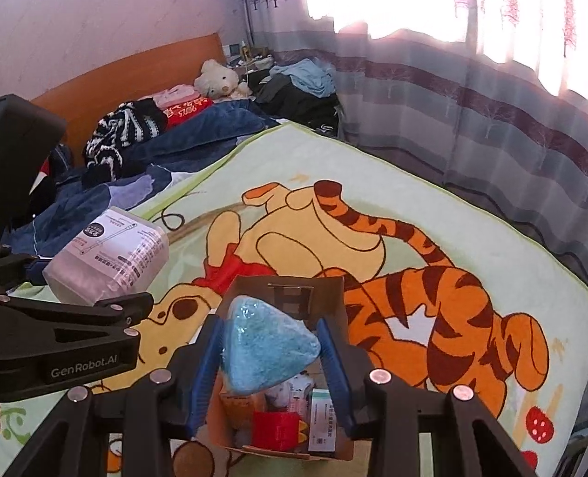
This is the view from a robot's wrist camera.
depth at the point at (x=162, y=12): 1.07 metres
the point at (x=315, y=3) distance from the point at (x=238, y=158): 0.96 metres
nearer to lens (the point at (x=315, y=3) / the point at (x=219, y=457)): the point at (x=219, y=457)
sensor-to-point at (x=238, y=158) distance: 0.93 metres
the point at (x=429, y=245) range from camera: 0.62 metres
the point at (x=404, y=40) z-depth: 0.90 metres
